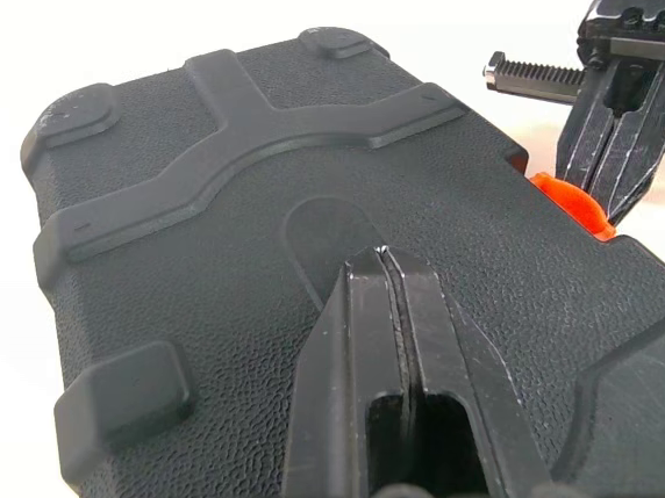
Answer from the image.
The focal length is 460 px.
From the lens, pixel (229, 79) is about 180 mm away.
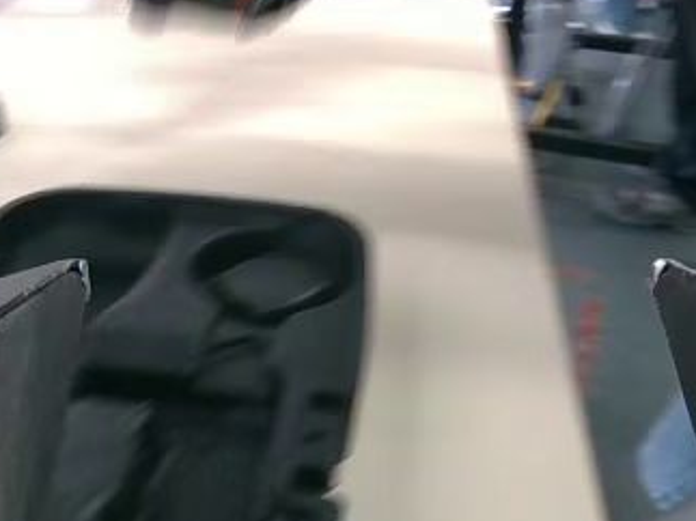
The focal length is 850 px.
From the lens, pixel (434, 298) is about 309 mm away.
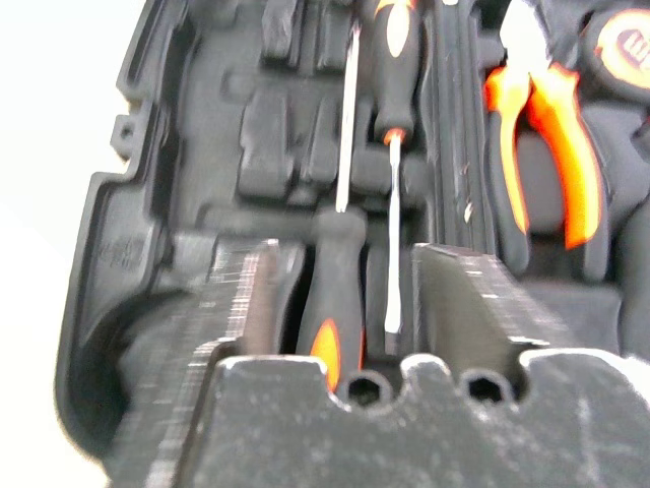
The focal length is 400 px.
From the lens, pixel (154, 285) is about 154 mm away.
